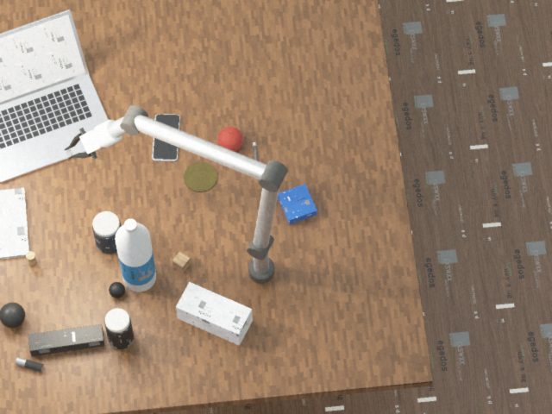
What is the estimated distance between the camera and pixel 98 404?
510.6 cm

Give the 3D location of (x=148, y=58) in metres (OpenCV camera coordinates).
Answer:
(-0.352, -0.411, 5.561)

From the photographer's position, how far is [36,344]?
5.14 m

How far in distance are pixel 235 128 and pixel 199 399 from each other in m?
0.76

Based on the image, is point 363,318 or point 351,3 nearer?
point 363,318

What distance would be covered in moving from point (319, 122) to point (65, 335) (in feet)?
3.01

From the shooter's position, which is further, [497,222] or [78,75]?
[497,222]

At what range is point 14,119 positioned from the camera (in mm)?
5464

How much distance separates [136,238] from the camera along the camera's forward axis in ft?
16.45

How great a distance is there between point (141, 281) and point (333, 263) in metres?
0.51

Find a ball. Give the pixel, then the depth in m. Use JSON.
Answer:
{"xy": [12, 315], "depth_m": 5.150}

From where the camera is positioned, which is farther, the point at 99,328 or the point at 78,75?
the point at 78,75

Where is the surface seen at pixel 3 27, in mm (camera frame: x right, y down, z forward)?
(-759, -501, 5611)

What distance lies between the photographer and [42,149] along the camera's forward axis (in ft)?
17.79

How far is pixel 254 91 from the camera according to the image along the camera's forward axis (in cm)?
550.9

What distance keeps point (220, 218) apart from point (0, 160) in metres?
0.62

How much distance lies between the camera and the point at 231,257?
528.6 centimetres

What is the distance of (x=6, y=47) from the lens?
5398mm
